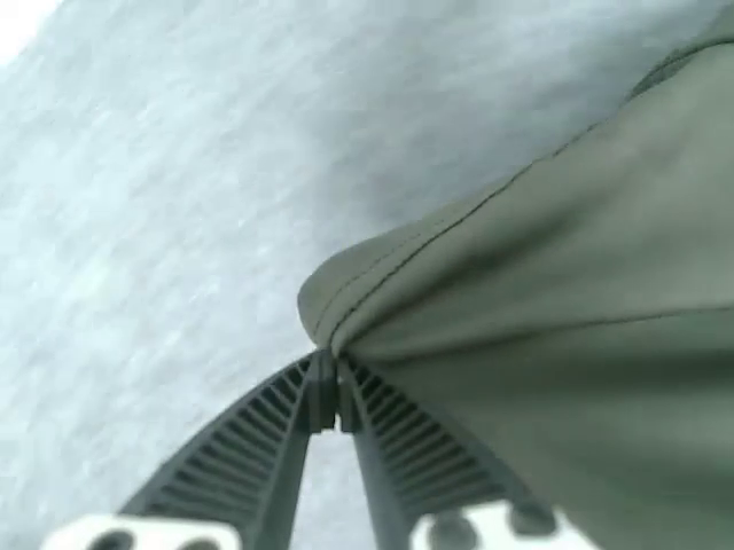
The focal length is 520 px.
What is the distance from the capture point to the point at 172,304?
0.778 ft

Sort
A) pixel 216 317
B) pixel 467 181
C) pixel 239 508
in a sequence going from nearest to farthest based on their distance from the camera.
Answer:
pixel 239 508 → pixel 467 181 → pixel 216 317

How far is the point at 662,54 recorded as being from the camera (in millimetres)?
195

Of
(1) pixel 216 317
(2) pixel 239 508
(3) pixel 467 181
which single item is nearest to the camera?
(2) pixel 239 508

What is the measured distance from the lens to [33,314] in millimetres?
252

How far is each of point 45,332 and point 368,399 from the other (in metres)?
0.207

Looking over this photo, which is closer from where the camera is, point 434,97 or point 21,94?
point 434,97

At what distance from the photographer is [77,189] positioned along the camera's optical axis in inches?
9.73

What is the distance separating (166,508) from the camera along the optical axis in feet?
0.262

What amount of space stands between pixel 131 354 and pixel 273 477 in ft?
0.588

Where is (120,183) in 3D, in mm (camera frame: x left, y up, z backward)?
(114, 43, -242)

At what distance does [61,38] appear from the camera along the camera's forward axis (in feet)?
0.816

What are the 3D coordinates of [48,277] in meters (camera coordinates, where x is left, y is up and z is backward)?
(0.152, -0.001, -0.250)

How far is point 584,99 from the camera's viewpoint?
201 millimetres

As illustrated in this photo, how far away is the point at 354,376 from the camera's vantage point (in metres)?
0.121

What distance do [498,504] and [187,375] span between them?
0.187 m

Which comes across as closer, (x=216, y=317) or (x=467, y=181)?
(x=467, y=181)

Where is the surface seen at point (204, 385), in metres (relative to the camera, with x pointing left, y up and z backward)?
(0.072, -0.049, -0.234)

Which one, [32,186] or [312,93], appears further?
[32,186]

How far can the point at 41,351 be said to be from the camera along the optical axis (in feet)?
0.822

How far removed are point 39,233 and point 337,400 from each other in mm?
204

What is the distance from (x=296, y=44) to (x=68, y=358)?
18.0 centimetres

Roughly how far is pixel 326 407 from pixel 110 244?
170mm
